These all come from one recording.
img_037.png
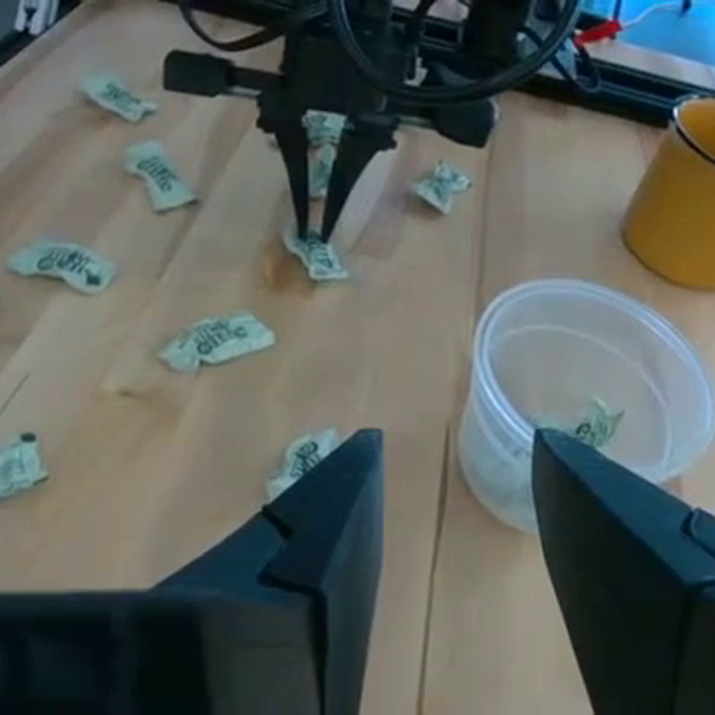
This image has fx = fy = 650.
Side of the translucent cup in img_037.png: right.
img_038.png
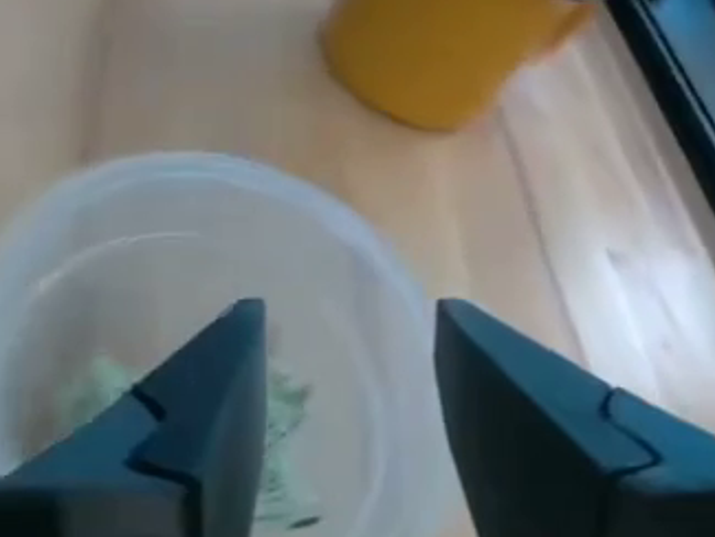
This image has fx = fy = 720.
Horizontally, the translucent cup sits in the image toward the left.
